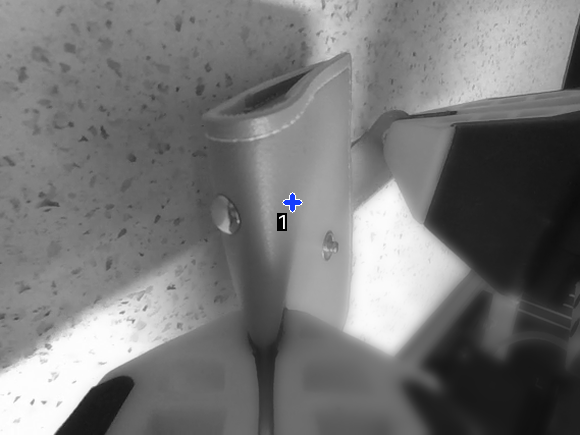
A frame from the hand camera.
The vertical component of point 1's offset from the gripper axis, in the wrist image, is 0.036 m up.
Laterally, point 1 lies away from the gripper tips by 0.005 m to the right.
